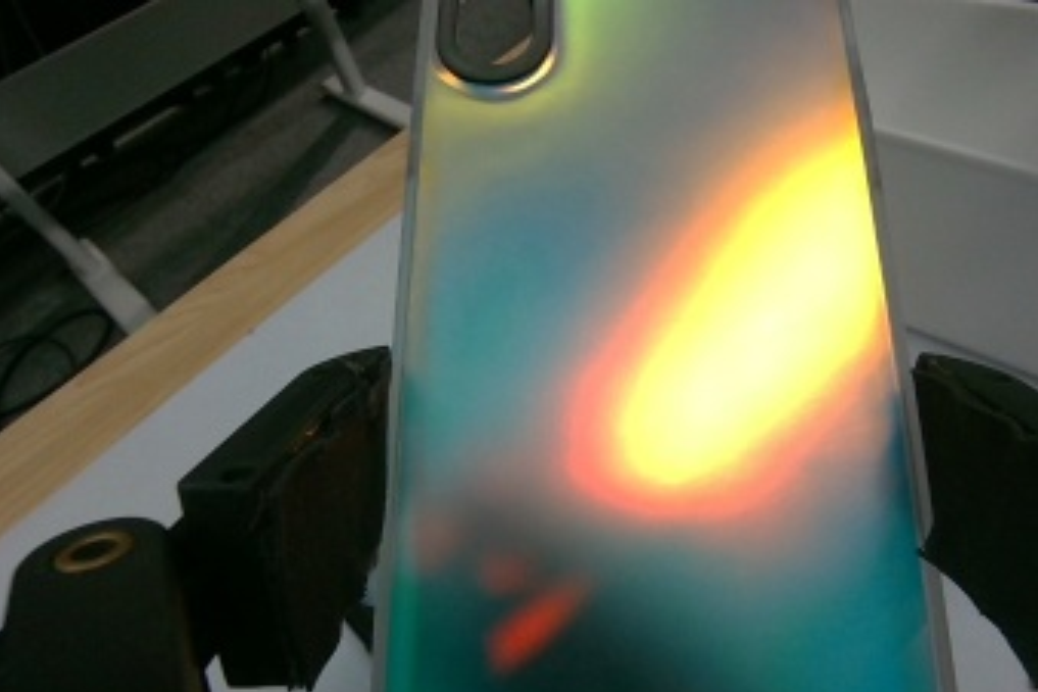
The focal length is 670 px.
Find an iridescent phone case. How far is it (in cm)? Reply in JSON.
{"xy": [653, 577], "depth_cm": 7.9}
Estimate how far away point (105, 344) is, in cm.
133.4
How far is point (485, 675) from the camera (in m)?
0.076
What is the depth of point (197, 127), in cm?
178.3
